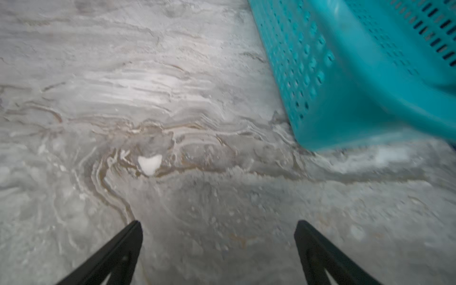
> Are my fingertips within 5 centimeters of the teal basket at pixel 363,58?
no
